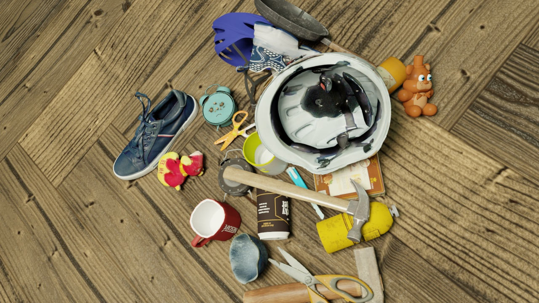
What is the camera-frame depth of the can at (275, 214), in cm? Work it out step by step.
Edge pixels: (272, 192), (273, 240)
Actual size across the view ~ 10.8 cm
Size in pixels = sqrt((273 - 272)**2 + (240 - 192)**2) = 48 px
Focal length ~ 390 px
Distance = focal length * actual size / size in pixels = 390 * 10.8 / 48 = 87.8 cm
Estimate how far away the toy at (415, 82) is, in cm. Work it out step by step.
Edge pixels: (416, 55), (426, 115)
Actual size across the view ~ 13.2 cm
Size in pixels = sqrt((426 - 416)**2 + (115 - 55)**2) = 61 px
Distance = focal length * actual size / size in pixels = 390 * 13.2 / 61 = 84.4 cm
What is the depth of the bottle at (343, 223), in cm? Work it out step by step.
Edge pixels: (320, 240), (397, 211)
Actual size across the view ~ 17.1 cm
Size in pixels = sqrt((397 - 320)**2 + (240 - 211)**2) = 82 px
Distance = focal length * actual size / size in pixels = 390 * 17.1 / 82 = 81.3 cm
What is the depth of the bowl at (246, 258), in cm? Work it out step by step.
Edge pixels: (245, 232), (245, 284)
Actual size across the view ~ 11.4 cm
Size in pixels = 284 - 232 = 52 px
Distance = focal length * actual size / size in pixels = 390 * 11.4 / 52 = 85.5 cm
